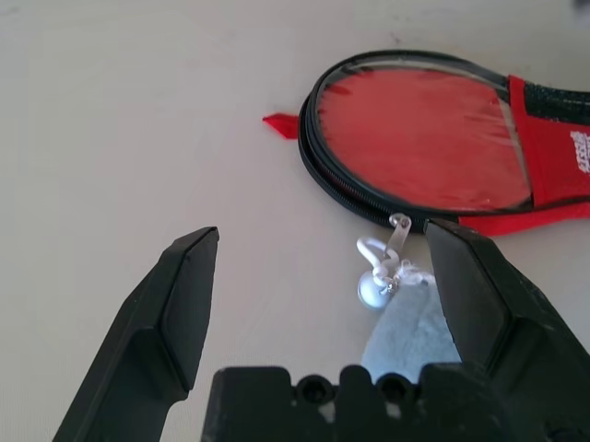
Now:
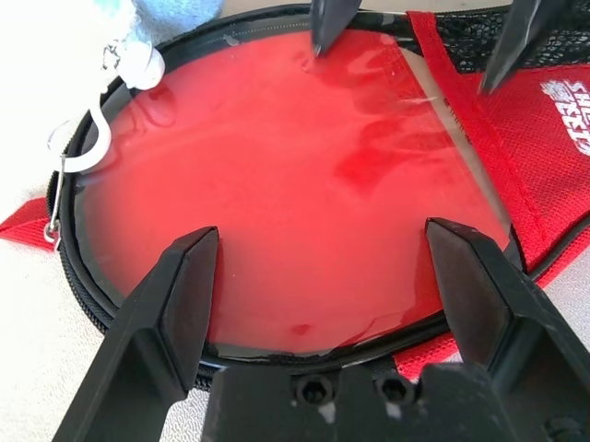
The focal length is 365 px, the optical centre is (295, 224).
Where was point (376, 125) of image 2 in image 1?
[466, 143]
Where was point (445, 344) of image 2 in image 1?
hidden
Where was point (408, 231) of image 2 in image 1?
[467, 190]
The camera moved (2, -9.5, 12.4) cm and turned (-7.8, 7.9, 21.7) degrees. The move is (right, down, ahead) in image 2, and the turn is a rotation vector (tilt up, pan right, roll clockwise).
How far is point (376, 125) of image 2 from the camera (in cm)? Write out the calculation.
Match in image 1: (466, 143)
Lens distortion: small
Without the rotation = (466, 143) rotated by (7.8, -7.9, -21.7) degrees = (365, 46)
Parallax in y = 46 - 125 = -79 px
Pixels from centre = 46 - 224 = -178 px
Depth = (focal length * move down - pixels from centre * move ahead) / parallax = (365 * (-9.5) - (-178) * 12.4) / (-79) = (-3467.5 - (-2207.2)) / (-79) = -1260.3 / (-79) = 16.0 cm
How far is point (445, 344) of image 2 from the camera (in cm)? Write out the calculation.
Match in image 1: hidden, so can't triangulate
Depth by eye ~ 10.8 cm
